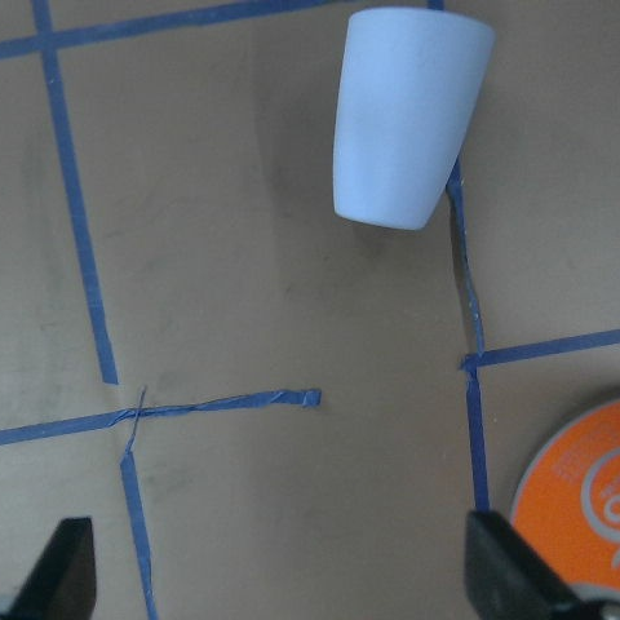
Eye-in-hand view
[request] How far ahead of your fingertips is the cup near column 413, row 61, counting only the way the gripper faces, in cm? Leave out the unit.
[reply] 16.2
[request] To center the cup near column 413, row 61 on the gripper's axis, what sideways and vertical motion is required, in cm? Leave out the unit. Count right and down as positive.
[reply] (7.9, -16.9)
